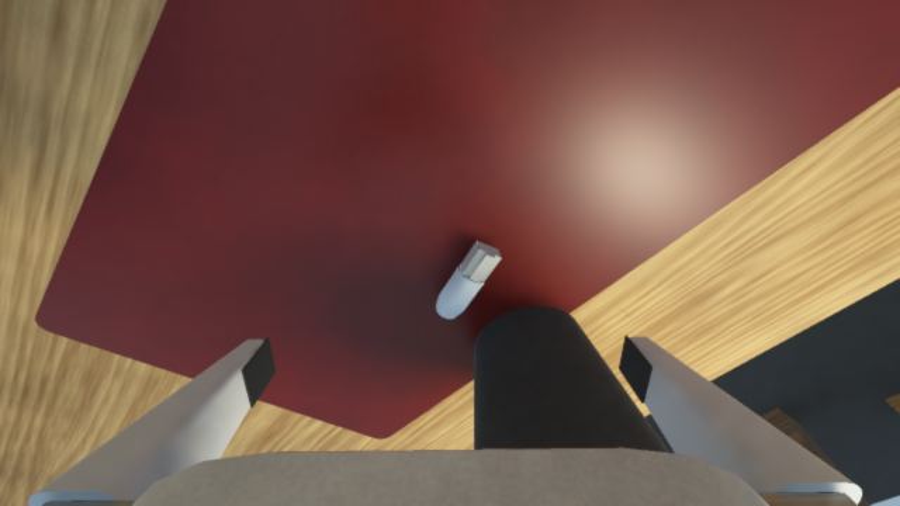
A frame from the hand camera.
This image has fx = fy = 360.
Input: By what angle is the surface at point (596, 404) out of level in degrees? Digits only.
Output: 82
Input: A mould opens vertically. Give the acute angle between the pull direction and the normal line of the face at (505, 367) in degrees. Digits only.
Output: 82
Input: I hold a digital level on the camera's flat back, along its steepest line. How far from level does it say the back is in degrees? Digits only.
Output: 37
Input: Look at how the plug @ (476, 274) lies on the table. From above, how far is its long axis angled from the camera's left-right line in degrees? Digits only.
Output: 62
